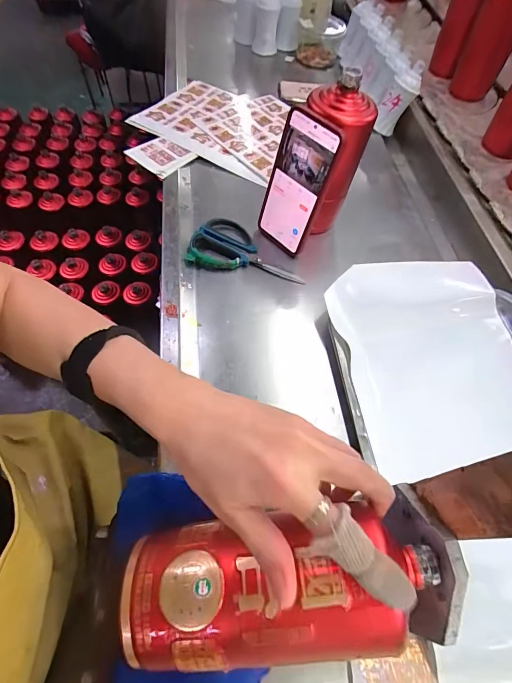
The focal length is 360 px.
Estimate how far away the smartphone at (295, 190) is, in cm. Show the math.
Opposite edges: (318, 117), (281, 249)
Actual span across the line of sight ~ 17.9 cm
Span in pixels = sqrt((318 - 281)**2 + (249 - 117)**2) = 137 px
Distance = focal length * actual span / span in pixels = 360 * 17.9 / 137 = 47.0 cm
